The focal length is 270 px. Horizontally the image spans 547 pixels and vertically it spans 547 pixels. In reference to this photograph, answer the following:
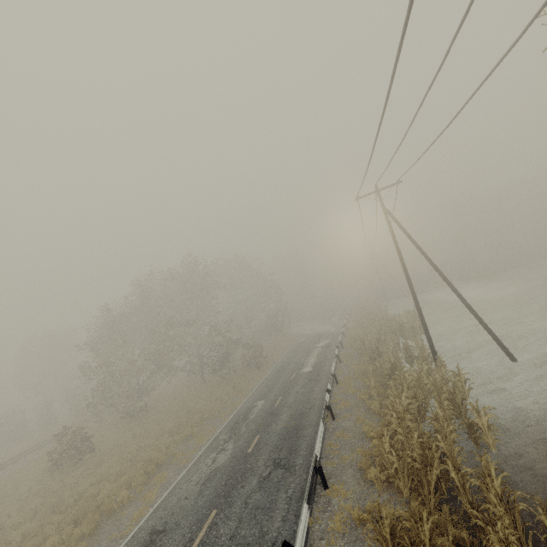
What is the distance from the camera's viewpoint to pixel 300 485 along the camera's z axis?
34.6 feet

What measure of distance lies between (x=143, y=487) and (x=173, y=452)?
9.46ft

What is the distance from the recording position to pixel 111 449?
21578 millimetres

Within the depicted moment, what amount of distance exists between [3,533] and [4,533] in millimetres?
38

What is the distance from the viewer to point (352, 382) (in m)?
19.3

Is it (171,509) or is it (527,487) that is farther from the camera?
(171,509)

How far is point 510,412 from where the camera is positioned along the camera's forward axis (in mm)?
11539

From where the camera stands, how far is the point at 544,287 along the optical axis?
95.6 ft

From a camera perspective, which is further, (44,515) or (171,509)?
(44,515)

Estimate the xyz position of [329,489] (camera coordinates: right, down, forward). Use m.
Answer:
(2.07, 7.96, 10.09)

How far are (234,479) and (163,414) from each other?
57.4ft

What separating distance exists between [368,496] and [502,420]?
660 cm

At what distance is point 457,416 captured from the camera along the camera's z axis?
1196cm

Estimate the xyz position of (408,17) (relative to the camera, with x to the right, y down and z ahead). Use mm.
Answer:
(2082, -3959, 4230)

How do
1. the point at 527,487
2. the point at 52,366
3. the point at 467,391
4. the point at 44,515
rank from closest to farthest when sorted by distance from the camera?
the point at 527,487 → the point at 467,391 → the point at 44,515 → the point at 52,366

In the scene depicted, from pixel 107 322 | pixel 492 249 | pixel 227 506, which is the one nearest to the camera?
pixel 227 506

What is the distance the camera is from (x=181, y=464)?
15398 mm

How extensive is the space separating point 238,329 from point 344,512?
3345cm

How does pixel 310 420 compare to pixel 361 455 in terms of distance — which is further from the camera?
pixel 310 420

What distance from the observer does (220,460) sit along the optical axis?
14117 mm
